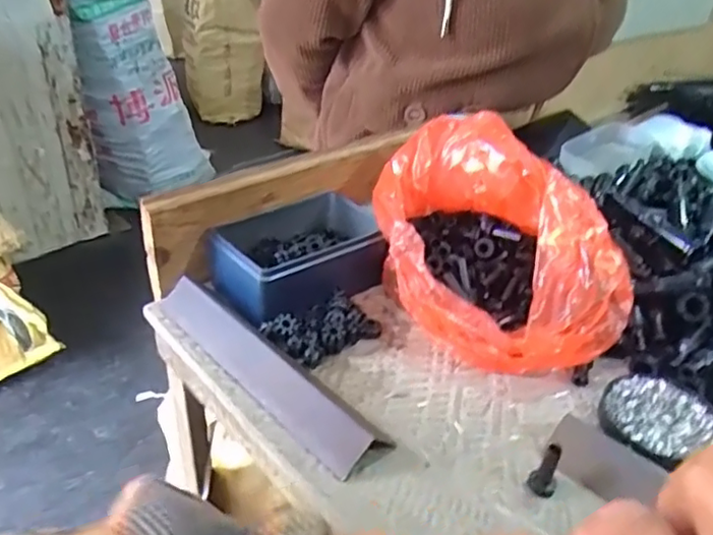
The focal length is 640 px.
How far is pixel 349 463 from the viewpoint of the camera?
42.6 cm

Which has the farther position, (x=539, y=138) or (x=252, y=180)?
(x=539, y=138)

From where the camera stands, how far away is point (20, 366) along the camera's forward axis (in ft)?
5.635

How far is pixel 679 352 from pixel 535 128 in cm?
43.5

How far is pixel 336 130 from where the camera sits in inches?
31.93

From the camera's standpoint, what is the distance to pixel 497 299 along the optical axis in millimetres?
585

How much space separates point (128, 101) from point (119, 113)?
0.389 feet

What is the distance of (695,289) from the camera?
544mm

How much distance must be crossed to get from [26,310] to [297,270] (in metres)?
1.283

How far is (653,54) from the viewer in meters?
0.984

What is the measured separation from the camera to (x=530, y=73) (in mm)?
760

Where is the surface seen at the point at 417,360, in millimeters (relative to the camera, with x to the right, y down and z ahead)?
(51, 77, 534)

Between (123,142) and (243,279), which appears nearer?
(243,279)

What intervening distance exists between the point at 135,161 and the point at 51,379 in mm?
1167

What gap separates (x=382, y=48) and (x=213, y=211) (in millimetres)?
333

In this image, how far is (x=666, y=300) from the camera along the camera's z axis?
55.1cm

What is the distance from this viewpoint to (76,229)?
2.391m

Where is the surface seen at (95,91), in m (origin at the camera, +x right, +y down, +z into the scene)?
(-0.968, -0.653, 2.379)

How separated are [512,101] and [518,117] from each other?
0.077ft

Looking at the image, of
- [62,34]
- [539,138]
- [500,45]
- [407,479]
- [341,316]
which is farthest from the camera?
[62,34]

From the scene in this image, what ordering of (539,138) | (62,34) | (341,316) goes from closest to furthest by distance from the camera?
1. (341,316)
2. (539,138)
3. (62,34)

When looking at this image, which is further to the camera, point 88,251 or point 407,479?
point 88,251

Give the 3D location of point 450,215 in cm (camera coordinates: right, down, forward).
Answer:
(9.4, -5.2, 64.2)
